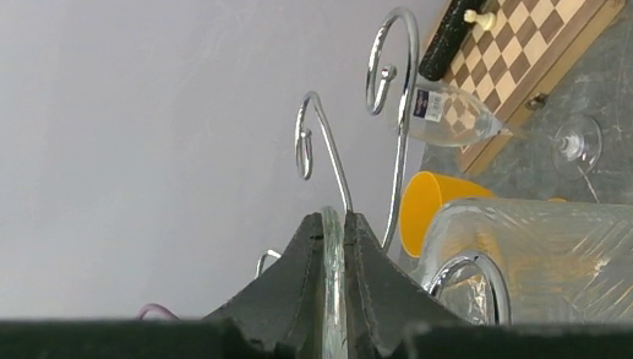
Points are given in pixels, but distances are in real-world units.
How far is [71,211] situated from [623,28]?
2.522ft

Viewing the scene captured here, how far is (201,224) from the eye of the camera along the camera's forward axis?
87.0cm

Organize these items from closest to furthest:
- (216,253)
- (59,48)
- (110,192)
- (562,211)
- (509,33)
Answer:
1. (562,211)
2. (509,33)
3. (59,48)
4. (110,192)
5. (216,253)

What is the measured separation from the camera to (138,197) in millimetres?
836

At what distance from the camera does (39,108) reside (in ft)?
2.542

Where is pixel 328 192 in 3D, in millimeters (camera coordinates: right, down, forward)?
(22, 23, 914)

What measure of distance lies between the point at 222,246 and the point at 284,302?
82.0 cm

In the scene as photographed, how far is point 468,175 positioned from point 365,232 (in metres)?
0.621

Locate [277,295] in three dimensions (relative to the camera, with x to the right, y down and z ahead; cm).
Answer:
(-0.6, 1.9, 8.8)

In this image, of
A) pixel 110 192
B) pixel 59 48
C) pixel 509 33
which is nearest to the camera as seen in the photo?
pixel 509 33

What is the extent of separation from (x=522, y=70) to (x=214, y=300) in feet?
1.982

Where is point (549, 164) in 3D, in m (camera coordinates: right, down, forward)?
(0.261, -0.017, 0.579)

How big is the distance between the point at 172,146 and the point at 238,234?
0.180 metres

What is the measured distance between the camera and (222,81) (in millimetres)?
832

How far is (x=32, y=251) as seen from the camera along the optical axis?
2.667 ft

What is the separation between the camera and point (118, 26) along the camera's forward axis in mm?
779

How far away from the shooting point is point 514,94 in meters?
0.617

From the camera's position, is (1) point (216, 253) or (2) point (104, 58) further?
(1) point (216, 253)

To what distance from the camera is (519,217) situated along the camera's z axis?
152mm

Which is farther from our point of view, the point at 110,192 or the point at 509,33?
the point at 110,192

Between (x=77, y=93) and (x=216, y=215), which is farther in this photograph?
(x=216, y=215)

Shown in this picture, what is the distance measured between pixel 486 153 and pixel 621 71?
0.675 ft

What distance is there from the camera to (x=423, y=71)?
2.562 feet
